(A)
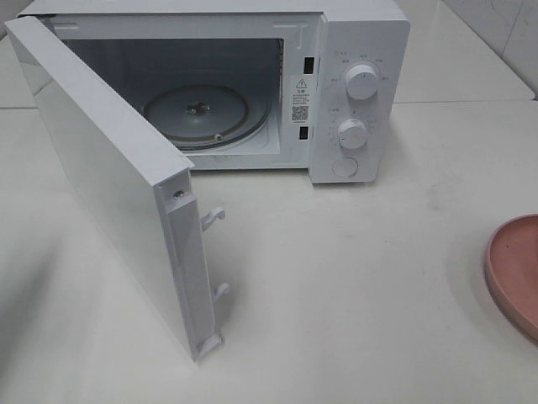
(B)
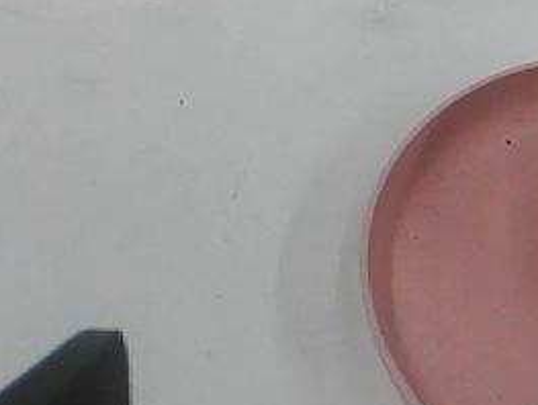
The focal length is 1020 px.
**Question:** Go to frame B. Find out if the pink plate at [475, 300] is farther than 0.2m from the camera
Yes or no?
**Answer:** yes

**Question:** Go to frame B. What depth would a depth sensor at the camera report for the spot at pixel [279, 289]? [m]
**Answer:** 0.409

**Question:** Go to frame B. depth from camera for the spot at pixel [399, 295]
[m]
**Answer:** 0.395

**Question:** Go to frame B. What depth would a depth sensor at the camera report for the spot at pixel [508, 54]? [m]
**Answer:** 0.471

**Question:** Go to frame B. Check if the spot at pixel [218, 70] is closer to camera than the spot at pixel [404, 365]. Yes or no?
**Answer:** no

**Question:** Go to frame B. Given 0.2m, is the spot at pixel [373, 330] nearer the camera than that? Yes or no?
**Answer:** no

